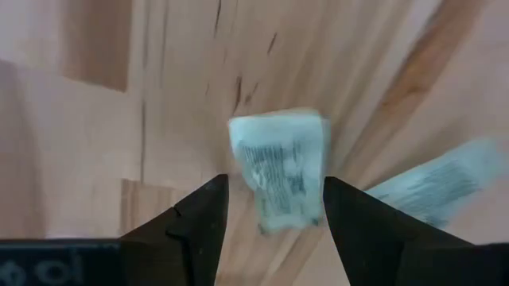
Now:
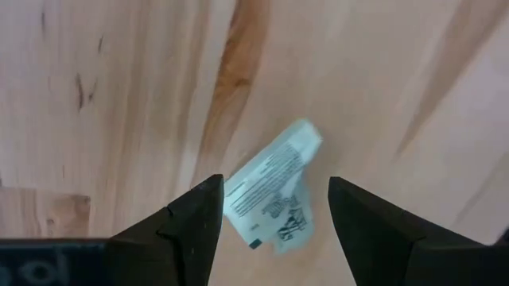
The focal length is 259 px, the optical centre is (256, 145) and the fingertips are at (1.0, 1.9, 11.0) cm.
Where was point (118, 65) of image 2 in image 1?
[286, 66]
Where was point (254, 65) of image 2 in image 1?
[439, 70]
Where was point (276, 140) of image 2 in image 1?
[442, 157]
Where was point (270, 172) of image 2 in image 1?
[423, 190]
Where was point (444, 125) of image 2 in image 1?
out of view
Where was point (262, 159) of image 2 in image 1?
[416, 174]
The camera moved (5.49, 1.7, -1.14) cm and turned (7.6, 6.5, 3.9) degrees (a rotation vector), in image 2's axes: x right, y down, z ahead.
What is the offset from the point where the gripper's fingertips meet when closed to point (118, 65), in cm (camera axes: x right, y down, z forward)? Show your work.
In image 1: (286, 66)
Lens distortion: small
Corrected for the turn = (286, 66) rotated by (-7.6, -6.5, -3.9) degrees = (252, 102)
Parallax in x = 252 - 118 = 134 px
Pixels from centre = 252 - 256 = -4 px
Depth = (focal length × move right - pixels from centre × move ahead) / parallax = (259 × 5.49 - (-4) × (-1.14)) / 134 = (1421.91 - 4.56) / 134 = 1417.35 / 134 = 10.6 cm
Right of the camera = (x - centre x) × depth / focal length = (118 - 256) × 10.6 / 259 = -5.6 cm
Down from the camera = (y - centre y) × depth / focal length = (65 - 145) × 10.6 / 259 = -3.3 cm
Offset = (right, down, depth) - fingertips = (-5.6, -3.3, 10.6) - (1.0, 1.9, 11.0) = (-6.6, -5.2, -0.4) cm
Would the fingertips close on that exact spot? no
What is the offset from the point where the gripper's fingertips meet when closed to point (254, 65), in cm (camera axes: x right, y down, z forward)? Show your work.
In image 1: (439, 70)
Lens distortion: small
Corrected for the turn = (439, 70) rotated by (-7.6, -6.5, -3.9) degrees = (390, 100)
Parallax in x = 390 - 254 = 136 px
Pixels from centre = 390 - 256 = 134 px
Depth = (focal length × move right - pixels from centre × move ahead) / parallax = (259 × 5.49 - 134 × (-1.14)) / 136 = (1421.91 - (-152.76)) / 136 = 1574.67 / 136 = 11.6 cm
Right of the camera = (x - centre x) × depth / focal length = (254 - 256) × 11.6 / 259 = -0.1 cm
Down from the camera = (y - centre y) × depth / focal length = (65 - 145) × 11.6 / 259 = -3.6 cm
Offset = (right, down, depth) - fingertips = (-0.1, -3.6, 11.6) - (1.0, 1.9, 11.0) = (-1.1, -5.5, 0.6) cm
Would the fingertips close on that exact spot? no
